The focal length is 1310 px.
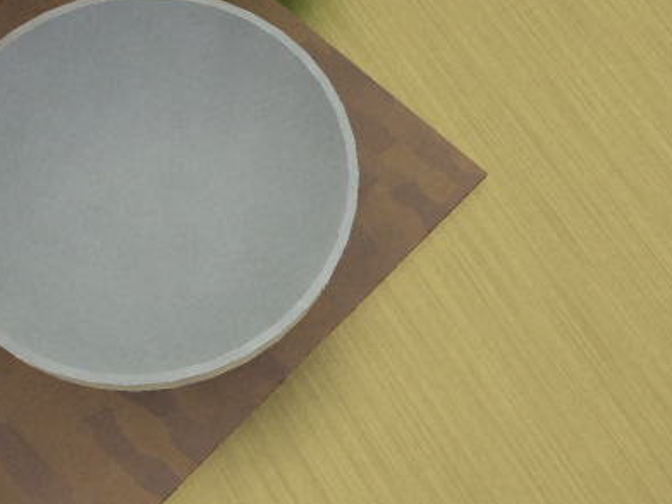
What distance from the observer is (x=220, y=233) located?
445 millimetres

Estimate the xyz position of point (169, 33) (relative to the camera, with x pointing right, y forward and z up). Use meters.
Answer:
(-0.056, 0.434, 0.073)

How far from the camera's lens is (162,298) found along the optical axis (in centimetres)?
43.5

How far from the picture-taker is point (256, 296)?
43.0 centimetres

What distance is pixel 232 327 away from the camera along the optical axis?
424mm

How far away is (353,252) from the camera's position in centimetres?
44.8

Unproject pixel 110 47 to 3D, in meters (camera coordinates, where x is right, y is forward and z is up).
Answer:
(-0.075, 0.436, 0.068)

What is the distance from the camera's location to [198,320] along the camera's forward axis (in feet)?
1.415

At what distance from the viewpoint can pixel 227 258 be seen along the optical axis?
44.2 cm

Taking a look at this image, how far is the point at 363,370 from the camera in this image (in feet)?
1.427

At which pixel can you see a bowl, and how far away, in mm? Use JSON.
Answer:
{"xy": [140, 190], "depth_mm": 450}
